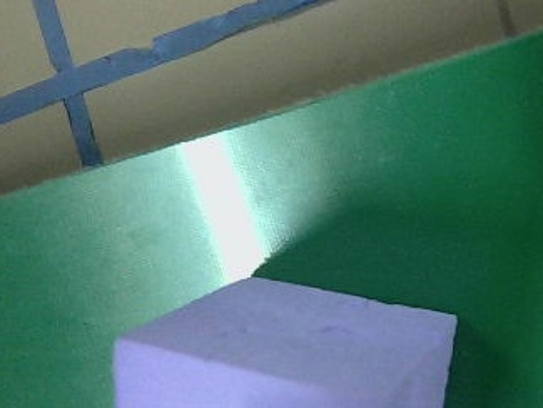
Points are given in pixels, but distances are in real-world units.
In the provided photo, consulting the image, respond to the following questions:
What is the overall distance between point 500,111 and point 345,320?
0.062m

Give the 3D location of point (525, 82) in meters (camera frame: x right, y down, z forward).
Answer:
(0.058, -0.028, 0.174)

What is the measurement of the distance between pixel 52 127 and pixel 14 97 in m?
0.021

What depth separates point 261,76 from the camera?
0.278m

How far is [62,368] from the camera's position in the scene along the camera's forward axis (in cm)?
24.7

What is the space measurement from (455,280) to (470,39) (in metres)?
0.093

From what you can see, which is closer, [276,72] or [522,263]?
[522,263]

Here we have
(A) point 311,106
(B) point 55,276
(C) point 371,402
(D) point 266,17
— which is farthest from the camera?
(D) point 266,17

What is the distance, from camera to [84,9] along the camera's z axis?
306 mm

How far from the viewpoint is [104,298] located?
23.7 centimetres

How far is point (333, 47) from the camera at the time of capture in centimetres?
26.5

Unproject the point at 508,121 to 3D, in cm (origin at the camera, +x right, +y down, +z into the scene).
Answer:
(5.5, -1.9, 17.7)

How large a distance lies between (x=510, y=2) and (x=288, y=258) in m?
0.108

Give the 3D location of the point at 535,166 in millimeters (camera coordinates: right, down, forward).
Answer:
(61, -9, 176)

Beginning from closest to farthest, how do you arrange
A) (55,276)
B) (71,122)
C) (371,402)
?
(371,402) → (55,276) → (71,122)

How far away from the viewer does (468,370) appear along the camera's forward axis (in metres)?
0.189

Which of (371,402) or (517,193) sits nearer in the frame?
(371,402)

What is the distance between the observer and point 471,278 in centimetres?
18.6

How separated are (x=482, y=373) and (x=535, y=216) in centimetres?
4.2

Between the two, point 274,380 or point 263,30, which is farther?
point 263,30

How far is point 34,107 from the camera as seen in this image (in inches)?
12.70

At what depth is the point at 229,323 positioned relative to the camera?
0.181 metres

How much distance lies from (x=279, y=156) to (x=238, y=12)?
3.61 inches
